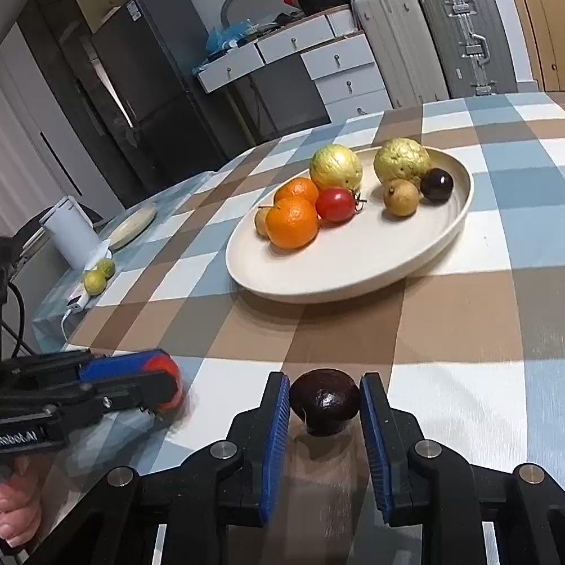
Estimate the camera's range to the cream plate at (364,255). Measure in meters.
0.238m
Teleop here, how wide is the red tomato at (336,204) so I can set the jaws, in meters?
0.032m
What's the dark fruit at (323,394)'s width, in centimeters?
2.4cm
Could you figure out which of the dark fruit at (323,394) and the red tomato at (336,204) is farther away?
the red tomato
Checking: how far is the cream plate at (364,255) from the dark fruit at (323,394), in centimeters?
13.8cm
